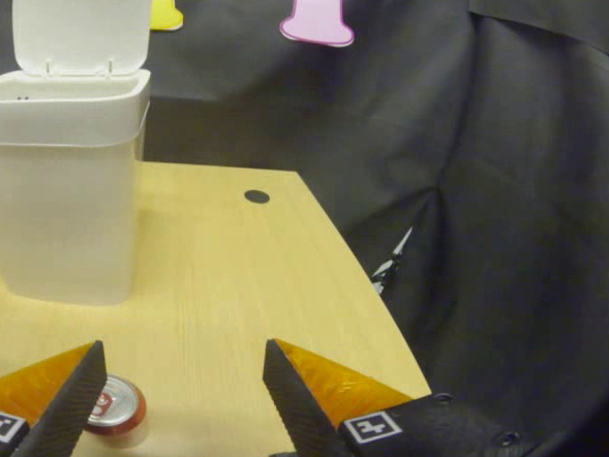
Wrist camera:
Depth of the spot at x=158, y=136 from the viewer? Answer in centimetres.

~66.0 centimetres

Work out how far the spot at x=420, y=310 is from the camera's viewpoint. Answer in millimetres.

~950 millimetres

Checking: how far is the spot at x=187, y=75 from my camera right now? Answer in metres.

~0.591 metres

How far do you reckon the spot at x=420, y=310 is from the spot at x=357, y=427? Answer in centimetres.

~96.7 centimetres

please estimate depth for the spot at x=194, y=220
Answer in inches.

~21.7 inches

